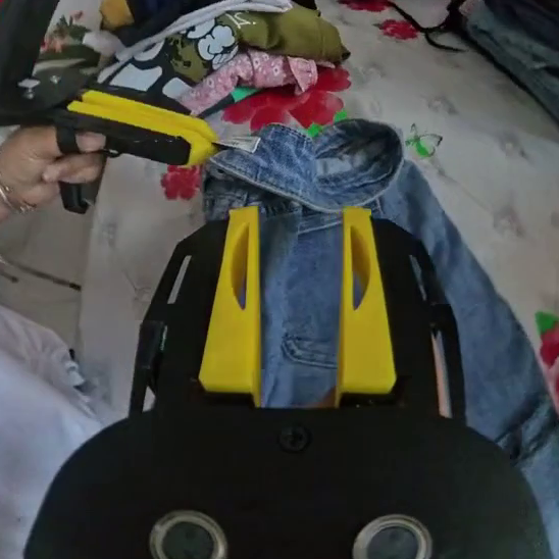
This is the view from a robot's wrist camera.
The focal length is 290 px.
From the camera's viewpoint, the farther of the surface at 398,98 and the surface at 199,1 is the surface at 398,98.
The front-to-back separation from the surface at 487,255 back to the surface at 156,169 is 13.9 cm.
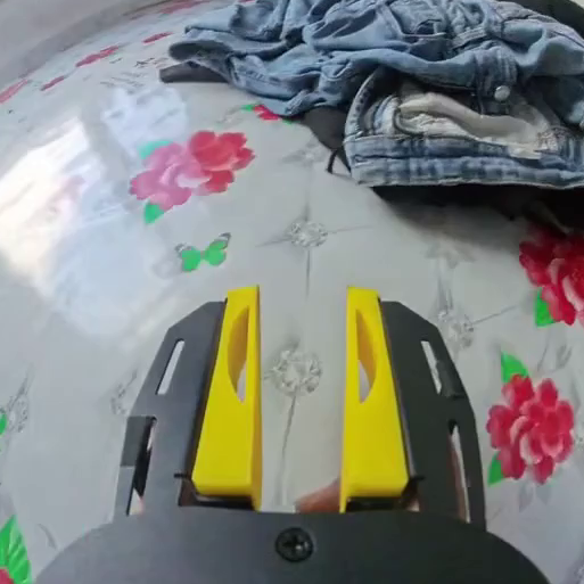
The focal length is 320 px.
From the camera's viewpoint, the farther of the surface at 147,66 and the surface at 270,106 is the surface at 147,66.
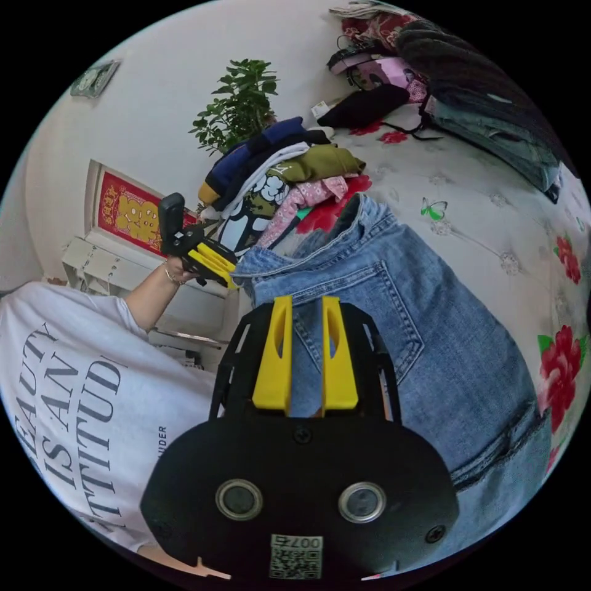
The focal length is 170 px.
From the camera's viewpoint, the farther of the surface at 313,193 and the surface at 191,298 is the surface at 191,298.
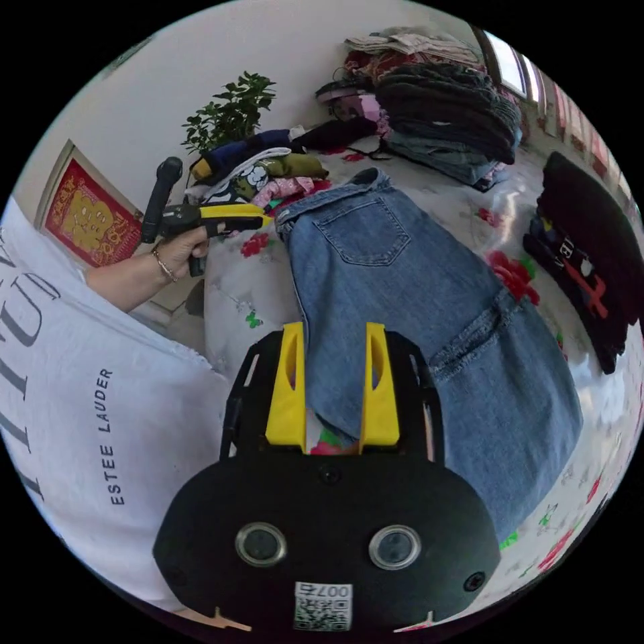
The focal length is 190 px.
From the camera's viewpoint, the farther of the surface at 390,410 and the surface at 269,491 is the surface at 390,410.
